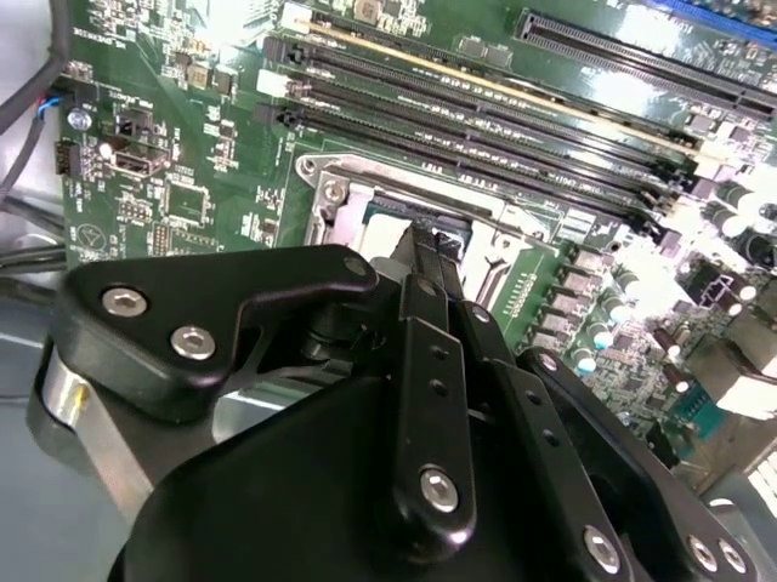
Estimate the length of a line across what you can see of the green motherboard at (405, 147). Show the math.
Real span ~ 27.9 cm
Opposite edges: (75, 32), (768, 275)
Span in the image = sqrt((768 - 75)**2 + (275 - 32)**2) = 734 px
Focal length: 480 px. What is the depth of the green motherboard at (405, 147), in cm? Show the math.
Depth = focal length * real span / span in the image = 480 * 27.9 / 734 = 18.2 cm
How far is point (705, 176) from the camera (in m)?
0.162
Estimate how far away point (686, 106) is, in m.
0.164
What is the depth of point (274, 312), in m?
0.093
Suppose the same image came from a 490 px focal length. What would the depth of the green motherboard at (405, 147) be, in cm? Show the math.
Depth = focal length * real span / span in the image = 490 * 27.9 / 734 = 18.6 cm
